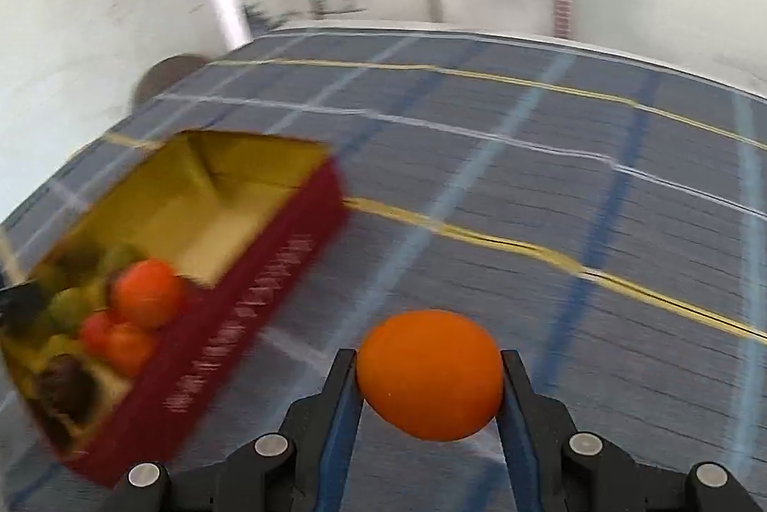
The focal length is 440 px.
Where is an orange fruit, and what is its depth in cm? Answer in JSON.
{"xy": [427, 369], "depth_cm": 9.6}
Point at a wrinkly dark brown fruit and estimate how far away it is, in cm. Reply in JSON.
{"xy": [66, 388], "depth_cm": 18.5}
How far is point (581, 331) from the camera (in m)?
0.202
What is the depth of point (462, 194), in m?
0.285
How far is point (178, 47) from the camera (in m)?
1.454
